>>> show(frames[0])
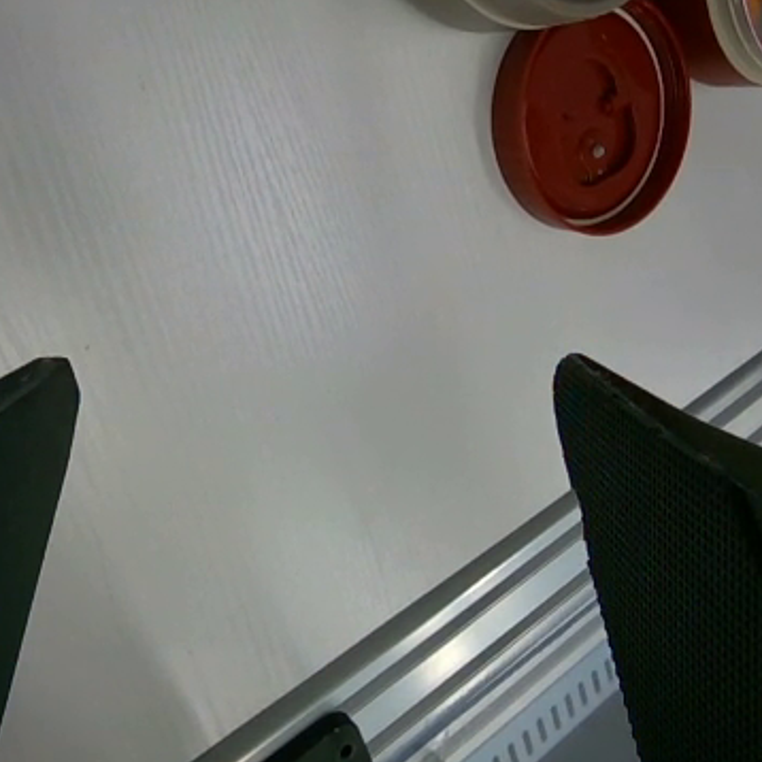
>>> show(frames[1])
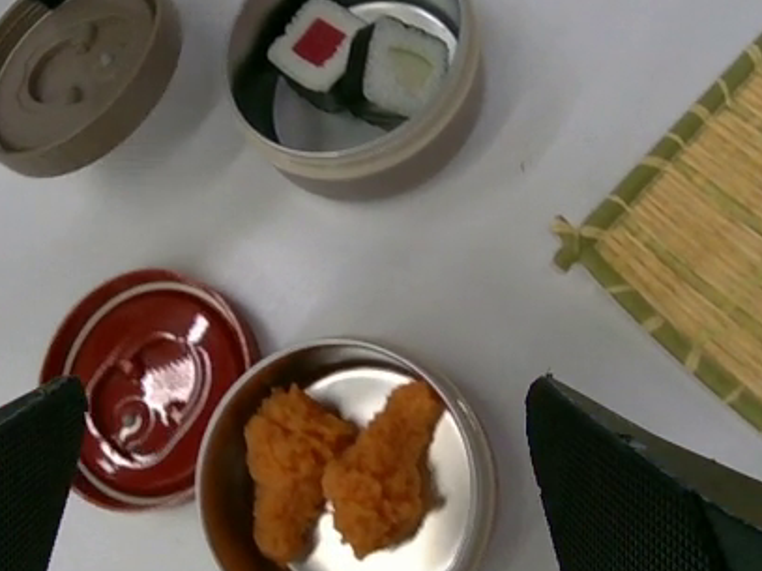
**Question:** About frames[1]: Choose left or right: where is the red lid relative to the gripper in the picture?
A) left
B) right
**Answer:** A) left

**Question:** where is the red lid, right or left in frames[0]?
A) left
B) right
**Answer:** B) right

